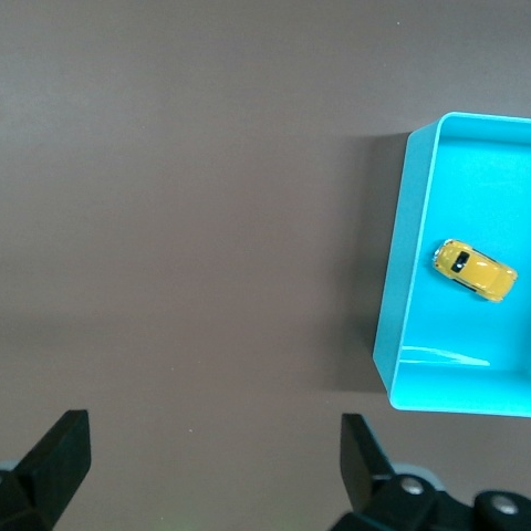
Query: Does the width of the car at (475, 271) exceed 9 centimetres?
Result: No.
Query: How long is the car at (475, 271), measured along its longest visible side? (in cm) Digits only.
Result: 10.0
